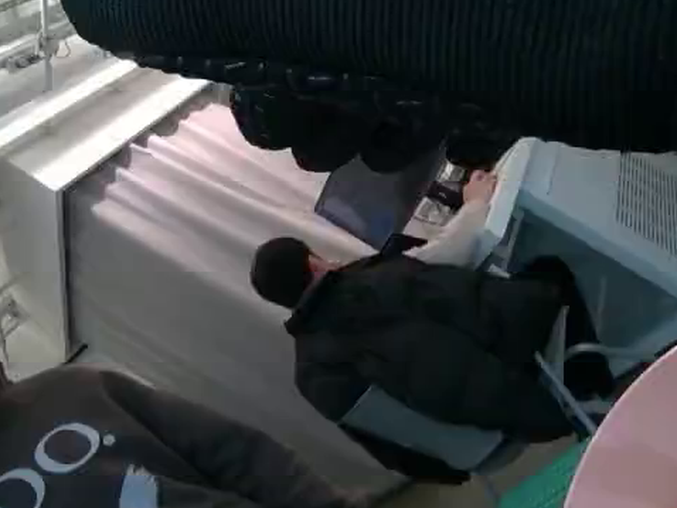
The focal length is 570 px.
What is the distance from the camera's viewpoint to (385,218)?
6.649ft

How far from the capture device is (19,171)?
284.1 centimetres

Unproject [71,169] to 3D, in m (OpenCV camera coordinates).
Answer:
(-1.397, -0.445, 2.915)

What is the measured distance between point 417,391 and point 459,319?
0.173 m

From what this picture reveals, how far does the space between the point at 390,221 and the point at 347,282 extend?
0.734m

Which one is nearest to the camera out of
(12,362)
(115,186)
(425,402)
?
(425,402)

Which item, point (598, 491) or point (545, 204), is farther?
point (545, 204)

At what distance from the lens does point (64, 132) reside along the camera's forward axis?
120.36 inches

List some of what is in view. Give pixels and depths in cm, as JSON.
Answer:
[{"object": "dark jacket", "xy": [424, 340], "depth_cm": 120.6}]

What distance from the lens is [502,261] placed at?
4.667 feet

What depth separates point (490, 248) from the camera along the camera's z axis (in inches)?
53.07

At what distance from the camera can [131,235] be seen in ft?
9.365

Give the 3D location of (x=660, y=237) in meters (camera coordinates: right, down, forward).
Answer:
(0.895, -0.049, 1.599)

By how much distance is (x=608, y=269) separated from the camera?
1.629 meters

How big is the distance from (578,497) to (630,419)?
0.176ft

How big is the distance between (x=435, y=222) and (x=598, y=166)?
1.760ft

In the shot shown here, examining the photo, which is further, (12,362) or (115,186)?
(12,362)

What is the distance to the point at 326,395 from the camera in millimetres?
1429
